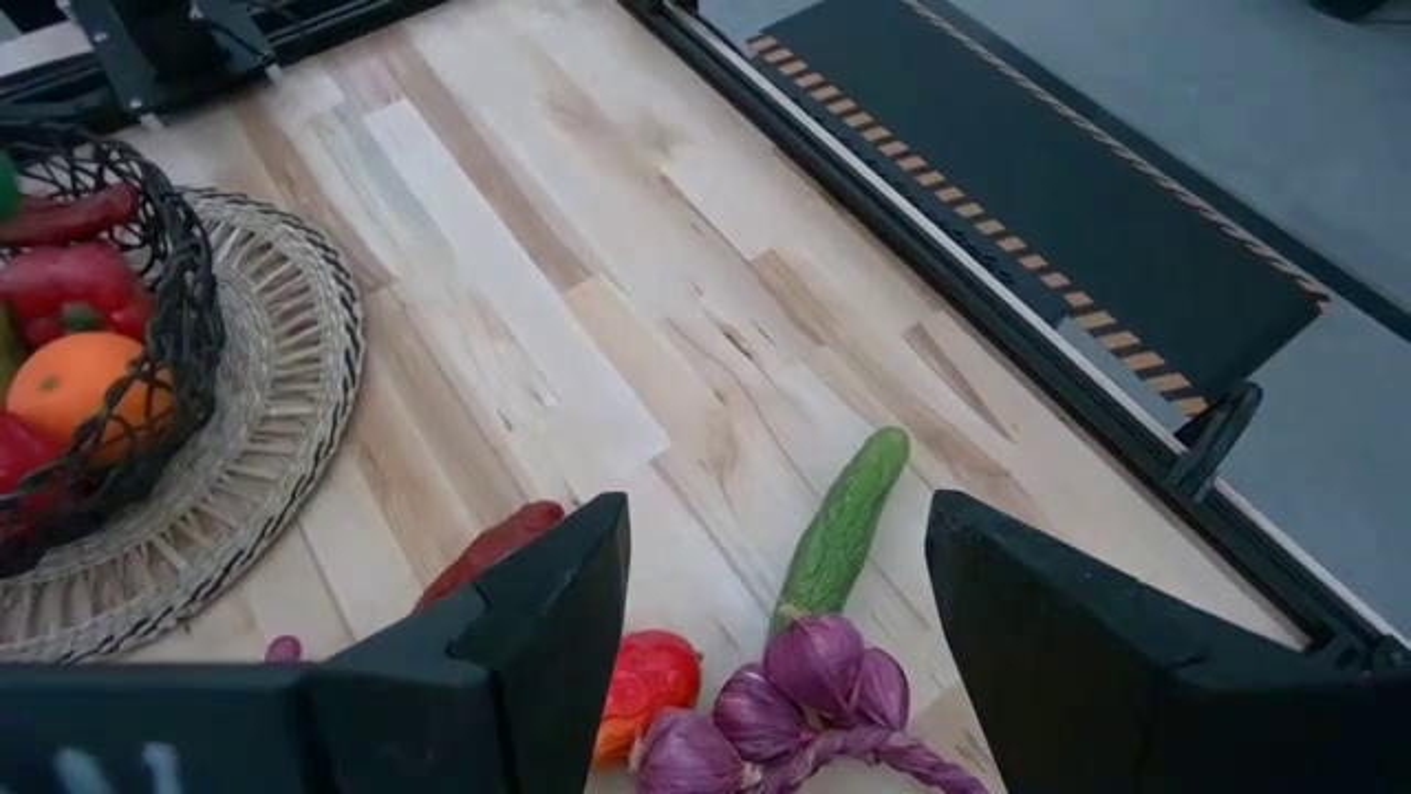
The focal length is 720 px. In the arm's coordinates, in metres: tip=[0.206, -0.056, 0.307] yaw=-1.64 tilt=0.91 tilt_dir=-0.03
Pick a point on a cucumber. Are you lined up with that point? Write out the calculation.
Cucumber: pixel (838, 526)
Where the gripper would land if lowered straight down: (762, 745)
Error right in the picture ~ 0.048 m
Error up in the picture ~ 0.119 m
Picture right, in the arm's axes = (cos(yaw), sin(yaw)) = (cos(-1.64), sin(-1.64)) = (-0.069, -0.998)
Picture up, in the arm's axes = (-sin(yaw), cos(yaw)) = (0.998, -0.069)
Move = error right * picture right + error up * picture up = 0.048 * (-0.069, -0.998) + 0.119 * (0.998, -0.069) = (0.115, -0.056) m
Target = tip + move = (0.206, -0.056) + (0.115, -0.056) = (0.321, -0.112) m
Distance to move = sqrt(0.115**2 + (-0.056)**2) = 0.128 m
Lined up (within 0.02 m)? 0.128 >= 0.02, so no
